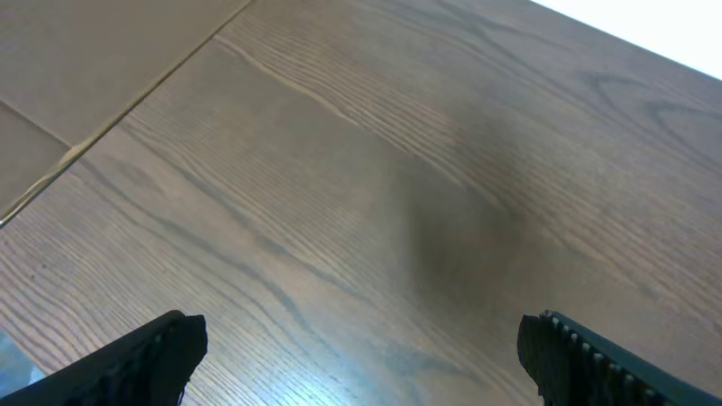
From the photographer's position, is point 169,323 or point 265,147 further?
point 265,147

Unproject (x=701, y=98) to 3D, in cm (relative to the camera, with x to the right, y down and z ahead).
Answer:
(46.5, -14.4, 50.0)

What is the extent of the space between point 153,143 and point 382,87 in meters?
0.327

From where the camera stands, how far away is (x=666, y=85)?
1.675 ft

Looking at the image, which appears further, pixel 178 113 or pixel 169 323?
pixel 178 113

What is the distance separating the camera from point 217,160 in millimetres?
486

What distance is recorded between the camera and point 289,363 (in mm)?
390

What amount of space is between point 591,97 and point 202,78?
0.559 metres

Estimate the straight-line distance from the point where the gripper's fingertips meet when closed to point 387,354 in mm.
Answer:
324

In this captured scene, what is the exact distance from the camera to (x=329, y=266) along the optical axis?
428 millimetres

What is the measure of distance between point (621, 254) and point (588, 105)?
21.0cm

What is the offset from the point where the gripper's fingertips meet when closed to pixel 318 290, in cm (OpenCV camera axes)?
(-5.1, 6.5, 32.3)

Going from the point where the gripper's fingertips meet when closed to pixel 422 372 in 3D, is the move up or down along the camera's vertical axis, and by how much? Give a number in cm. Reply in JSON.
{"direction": "down", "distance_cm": 14.4}

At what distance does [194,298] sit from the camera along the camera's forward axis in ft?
1.376

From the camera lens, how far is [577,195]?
17.84 inches

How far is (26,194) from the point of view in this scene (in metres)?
0.468

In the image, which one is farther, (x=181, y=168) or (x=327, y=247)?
(x=181, y=168)

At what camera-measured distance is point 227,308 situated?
0.414 m

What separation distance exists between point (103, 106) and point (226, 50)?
0.188 m

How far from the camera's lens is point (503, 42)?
21.64 inches

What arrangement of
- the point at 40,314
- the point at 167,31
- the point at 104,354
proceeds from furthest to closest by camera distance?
the point at 167,31, the point at 40,314, the point at 104,354

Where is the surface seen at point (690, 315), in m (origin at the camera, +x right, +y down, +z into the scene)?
(0.358, 0.122, 0.396)

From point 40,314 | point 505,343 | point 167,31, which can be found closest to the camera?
point 505,343

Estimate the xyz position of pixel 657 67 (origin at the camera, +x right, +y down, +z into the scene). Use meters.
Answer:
(0.423, -0.197, 0.523)

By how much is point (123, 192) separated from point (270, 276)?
0.231 meters

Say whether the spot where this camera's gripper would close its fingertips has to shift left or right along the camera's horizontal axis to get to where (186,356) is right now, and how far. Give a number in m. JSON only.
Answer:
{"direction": "left", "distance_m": 0.045}

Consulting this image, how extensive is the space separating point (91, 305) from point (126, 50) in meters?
0.325
